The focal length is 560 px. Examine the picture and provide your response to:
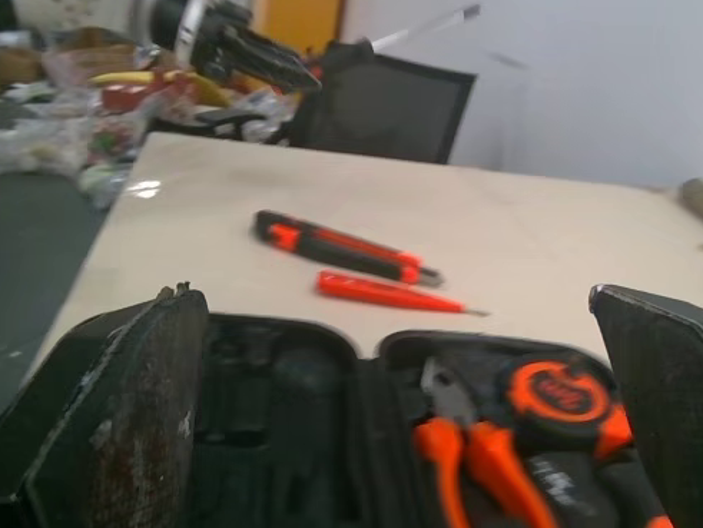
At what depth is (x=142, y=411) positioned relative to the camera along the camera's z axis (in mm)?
70

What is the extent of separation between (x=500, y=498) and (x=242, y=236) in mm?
297

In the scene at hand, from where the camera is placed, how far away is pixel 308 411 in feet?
0.894

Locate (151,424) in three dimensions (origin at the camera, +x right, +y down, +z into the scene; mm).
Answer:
(-26, 20, 72)

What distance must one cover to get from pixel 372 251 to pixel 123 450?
0.394 meters

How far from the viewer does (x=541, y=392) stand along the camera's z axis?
29.0cm

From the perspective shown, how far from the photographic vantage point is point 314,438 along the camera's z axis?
256 millimetres

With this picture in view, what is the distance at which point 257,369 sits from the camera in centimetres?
28.6

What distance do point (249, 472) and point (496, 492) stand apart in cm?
10.5

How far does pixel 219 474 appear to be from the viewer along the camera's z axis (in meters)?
0.224

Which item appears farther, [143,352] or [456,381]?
[456,381]

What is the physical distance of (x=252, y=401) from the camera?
0.269 m

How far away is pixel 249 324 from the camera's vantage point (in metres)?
0.305

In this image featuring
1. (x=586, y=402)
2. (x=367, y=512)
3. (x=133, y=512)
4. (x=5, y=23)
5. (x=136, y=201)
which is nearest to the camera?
(x=133, y=512)

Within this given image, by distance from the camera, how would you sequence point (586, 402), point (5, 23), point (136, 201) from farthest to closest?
point (136, 201), point (5, 23), point (586, 402)

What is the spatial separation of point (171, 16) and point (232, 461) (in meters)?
0.357

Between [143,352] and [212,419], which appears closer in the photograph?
[143,352]

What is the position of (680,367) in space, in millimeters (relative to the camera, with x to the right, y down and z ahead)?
(44, 14, 73)

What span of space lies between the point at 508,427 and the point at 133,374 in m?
0.240

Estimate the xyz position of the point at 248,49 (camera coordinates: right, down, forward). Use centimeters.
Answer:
(-8.7, -18.0, 46.3)

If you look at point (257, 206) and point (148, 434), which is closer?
point (148, 434)

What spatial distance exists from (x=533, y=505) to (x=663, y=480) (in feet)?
0.542

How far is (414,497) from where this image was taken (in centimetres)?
22.3
